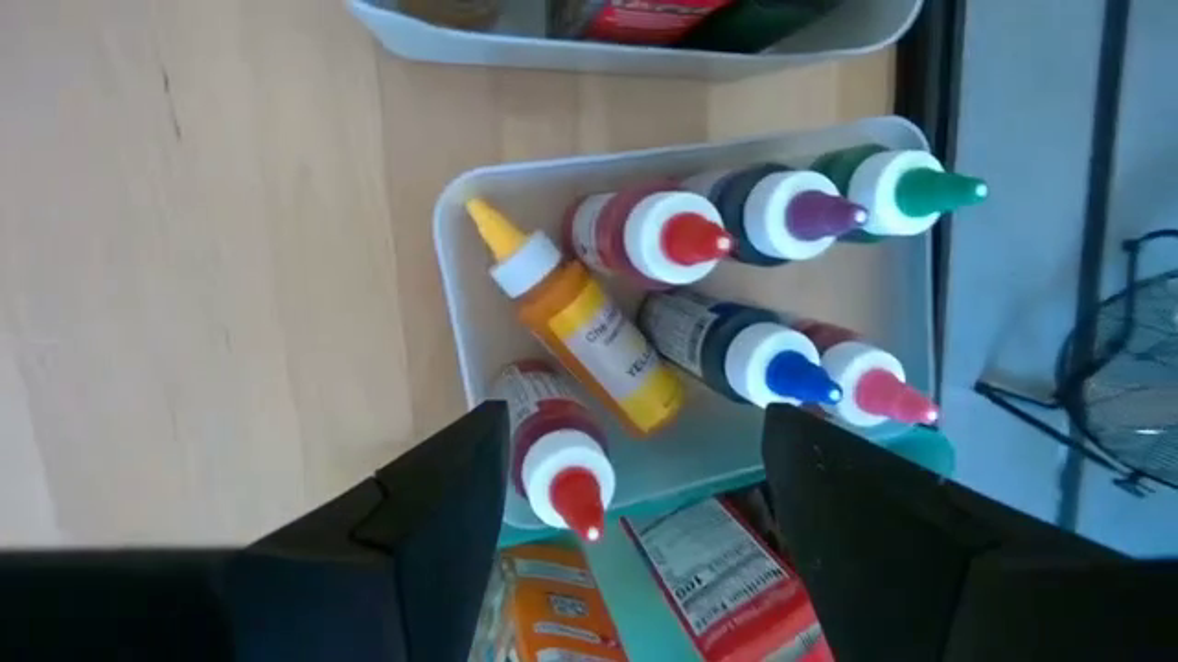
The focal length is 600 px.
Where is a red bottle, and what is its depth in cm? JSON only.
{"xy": [562, 469], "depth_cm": 18.2}
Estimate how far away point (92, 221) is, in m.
0.222
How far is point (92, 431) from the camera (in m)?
0.235
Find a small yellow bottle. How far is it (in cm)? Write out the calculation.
Position in the image: (571, 313)
Edge pixels: (467, 203), (670, 419)
Span in pixels = sqrt((670 - 467)**2 + (419 - 203)**2) = 296 px
Physical span ~ 12.2 cm
Depth = focal length * physical span / span in pixels = 600 * 12.2 / 296 = 24.7 cm
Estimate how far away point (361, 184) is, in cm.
24.1
